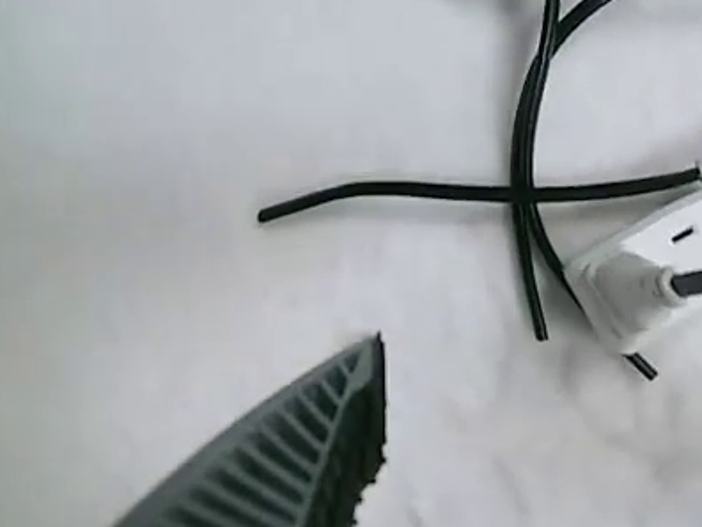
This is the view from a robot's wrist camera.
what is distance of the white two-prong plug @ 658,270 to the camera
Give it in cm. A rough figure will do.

18 centimetres

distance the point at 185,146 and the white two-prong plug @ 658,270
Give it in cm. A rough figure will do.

14 centimetres

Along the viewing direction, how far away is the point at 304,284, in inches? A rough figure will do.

10 inches

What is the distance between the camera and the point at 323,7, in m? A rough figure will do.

0.23 metres

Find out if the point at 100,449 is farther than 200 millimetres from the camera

Yes

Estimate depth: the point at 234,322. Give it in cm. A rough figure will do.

25 centimetres

